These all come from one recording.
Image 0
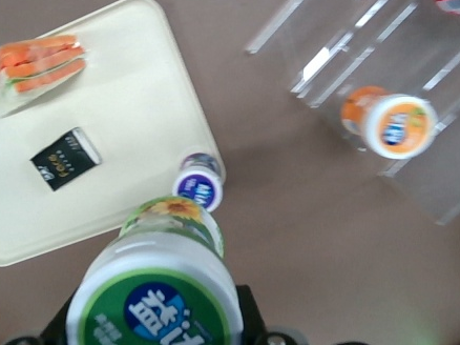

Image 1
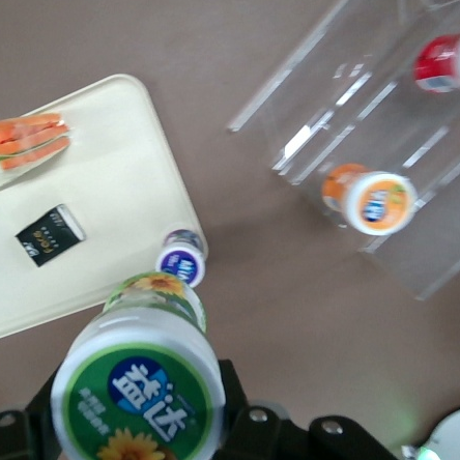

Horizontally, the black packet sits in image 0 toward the left.
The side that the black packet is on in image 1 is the left.
